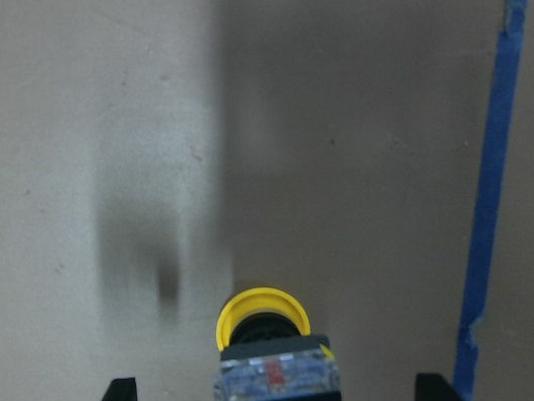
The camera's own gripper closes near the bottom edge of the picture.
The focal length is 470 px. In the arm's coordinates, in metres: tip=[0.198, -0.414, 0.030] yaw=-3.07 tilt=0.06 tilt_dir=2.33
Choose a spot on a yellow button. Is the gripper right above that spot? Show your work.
Yellow button: at (270, 362)
Spot straight below the gripper: (272, 386)
Gap right in the image ≈ -0.003 m
Gap up in the image ≈ 0.020 m
Image right, in the arm's axes = (cos(yaw), sin(yaw)) = (cos(-3.07), sin(-3.07)) = (-0.997, -0.072)
Image up, in the arm's axes = (-sin(yaw), cos(yaw)) = (0.072, -0.997)
Move = gap right · image right + gap up · image up = -0.003 · (-0.997, -0.072) + 0.020 · (0.072, -0.997) = (0.004, -0.020) m
New position = tip + move = (0.198, -0.414) + (0.004, -0.020) = (0.202, -0.434) m
Distance to move = √(0.004² + (-0.020)²) = 0.02040 m
Lined up (within 0.02 m)? 0.02040 ≥ 0.02, so no
